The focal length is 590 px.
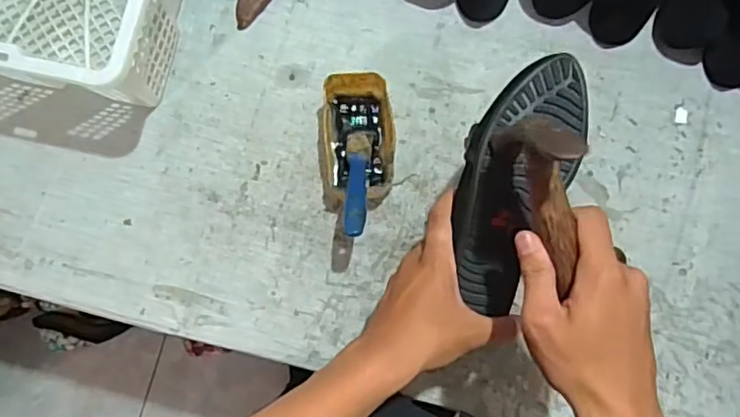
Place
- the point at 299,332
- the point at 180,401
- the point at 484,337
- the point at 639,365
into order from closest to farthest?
the point at 639,365 < the point at 484,337 < the point at 299,332 < the point at 180,401

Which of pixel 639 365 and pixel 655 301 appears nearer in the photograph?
pixel 639 365

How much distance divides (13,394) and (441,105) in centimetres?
123.4

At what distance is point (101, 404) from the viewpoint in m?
1.343

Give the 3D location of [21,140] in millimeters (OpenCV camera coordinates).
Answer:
(-400, -79, 661)

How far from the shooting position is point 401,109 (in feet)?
2.216

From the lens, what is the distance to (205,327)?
628mm

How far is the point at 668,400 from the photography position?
0.626m

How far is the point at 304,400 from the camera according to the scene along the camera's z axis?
0.392 meters

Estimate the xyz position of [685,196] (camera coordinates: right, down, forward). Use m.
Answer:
(0.347, -0.015, 0.655)

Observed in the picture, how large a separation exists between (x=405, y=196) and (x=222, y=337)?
24.8 cm

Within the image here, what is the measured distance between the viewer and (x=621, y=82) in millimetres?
672

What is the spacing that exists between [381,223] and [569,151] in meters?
0.342

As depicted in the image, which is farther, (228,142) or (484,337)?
(228,142)

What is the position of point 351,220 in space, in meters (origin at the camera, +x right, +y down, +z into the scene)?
(-0.018, 0.011, 0.546)

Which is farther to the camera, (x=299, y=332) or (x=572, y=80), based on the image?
(x=299, y=332)

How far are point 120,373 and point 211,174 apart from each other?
2.897ft

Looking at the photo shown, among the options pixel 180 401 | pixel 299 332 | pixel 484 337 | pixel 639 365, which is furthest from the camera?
pixel 180 401

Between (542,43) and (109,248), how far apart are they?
0.538 meters

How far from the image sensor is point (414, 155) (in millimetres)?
666

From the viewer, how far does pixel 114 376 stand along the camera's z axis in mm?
1337

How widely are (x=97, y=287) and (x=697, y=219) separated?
2.151 feet

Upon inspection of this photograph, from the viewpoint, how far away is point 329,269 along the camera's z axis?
2.109 ft
